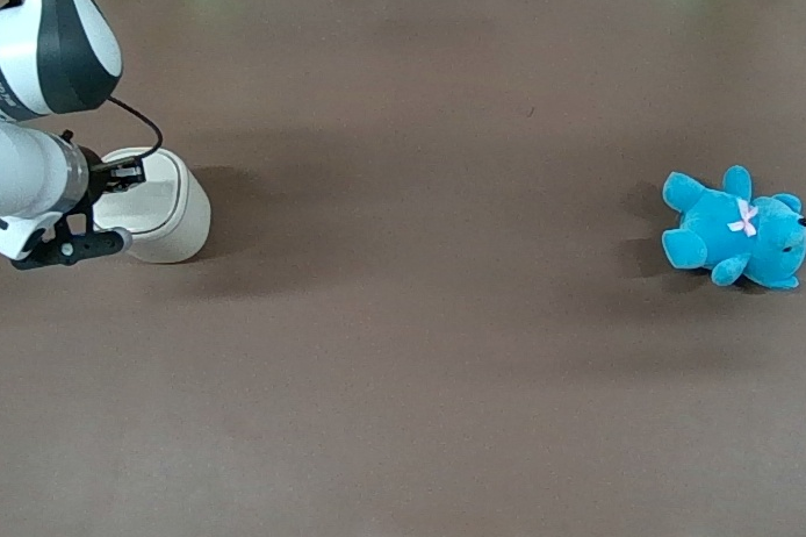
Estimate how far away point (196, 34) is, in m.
1.257
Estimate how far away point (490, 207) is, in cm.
114.1
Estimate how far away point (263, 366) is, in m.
1.066
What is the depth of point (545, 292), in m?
1.092
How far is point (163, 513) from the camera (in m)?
1.000
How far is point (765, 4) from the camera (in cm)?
125.4
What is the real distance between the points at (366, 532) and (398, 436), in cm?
12.6
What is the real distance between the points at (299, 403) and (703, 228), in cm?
59.9
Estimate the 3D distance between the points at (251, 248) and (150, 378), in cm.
22.6
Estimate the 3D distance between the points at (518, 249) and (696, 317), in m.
0.266
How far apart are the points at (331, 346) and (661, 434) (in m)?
0.464
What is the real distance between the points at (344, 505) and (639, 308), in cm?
48.1
